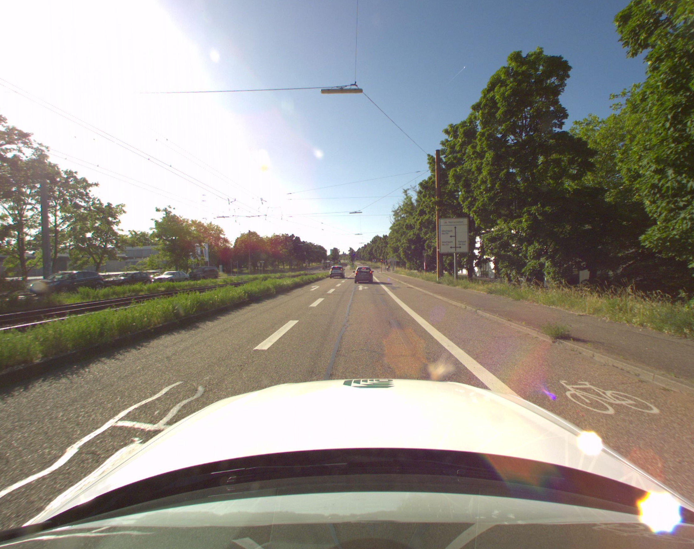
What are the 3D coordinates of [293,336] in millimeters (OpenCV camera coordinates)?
(-1116, 1299, 6622)

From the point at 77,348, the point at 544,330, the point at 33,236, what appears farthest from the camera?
the point at 33,236

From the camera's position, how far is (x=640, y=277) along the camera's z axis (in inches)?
747

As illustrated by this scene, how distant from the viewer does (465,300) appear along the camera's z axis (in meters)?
12.1

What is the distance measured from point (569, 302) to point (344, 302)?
7852 mm

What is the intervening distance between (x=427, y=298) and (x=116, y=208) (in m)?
40.9

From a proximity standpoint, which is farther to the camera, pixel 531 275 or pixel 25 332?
pixel 531 275

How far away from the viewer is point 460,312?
9.51 meters

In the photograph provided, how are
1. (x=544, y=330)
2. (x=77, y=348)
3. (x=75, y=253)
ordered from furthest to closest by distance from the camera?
(x=75, y=253) > (x=544, y=330) > (x=77, y=348)

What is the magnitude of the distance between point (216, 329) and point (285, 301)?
5835mm

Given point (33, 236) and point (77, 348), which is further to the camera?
point (33, 236)

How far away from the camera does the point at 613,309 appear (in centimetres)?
770

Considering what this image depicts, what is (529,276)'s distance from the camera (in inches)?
601

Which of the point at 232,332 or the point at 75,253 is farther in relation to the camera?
the point at 75,253

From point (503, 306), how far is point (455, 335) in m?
4.67

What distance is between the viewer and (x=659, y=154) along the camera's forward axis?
5.01m

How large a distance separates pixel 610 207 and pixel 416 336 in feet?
44.5

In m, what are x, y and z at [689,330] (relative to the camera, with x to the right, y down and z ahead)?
(6.67, 1.08, 5.55)

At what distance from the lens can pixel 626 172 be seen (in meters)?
8.01

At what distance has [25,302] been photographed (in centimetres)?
1264

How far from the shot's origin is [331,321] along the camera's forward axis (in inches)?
324

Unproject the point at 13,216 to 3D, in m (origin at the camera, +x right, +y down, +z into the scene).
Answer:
(-30.74, -5.35, 29.75)

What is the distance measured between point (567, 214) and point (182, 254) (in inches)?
1832
